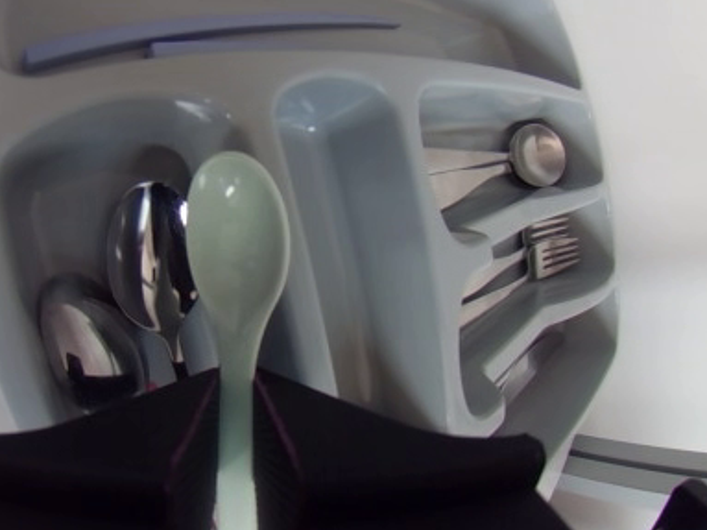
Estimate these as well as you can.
Q: Roughly how far is the grey drawer tray at 379,132 from the pale green spoon at 233,259 in the actual scene?
A. 6.3 centimetres B. 12.2 centimetres
A: A
Q: farther from camera: the grey drawer tray at 379,132 or the pale green spoon at 233,259?
A. the grey drawer tray B. the pale green spoon
A: A
Q: What is the Euclidean distance between the surface at 222,244 and the surface at 298,392?
A. 3.5 centimetres B. 2.0 centimetres
A: A
Q: For this image, determine the depth of the surface at 412,167.
A. 12.3 centimetres B. 7.5 centimetres
A: A
Q: What's the z-distance of the surface at 573,283 from the camera?
A. 53.9 centimetres B. 13.2 centimetres C. 26.7 centimetres D. 108.7 centimetres
A: C
Q: So which is further, the surface at 298,392 or the surface at 414,349?
A. the surface at 298,392 B. the surface at 414,349
A: B
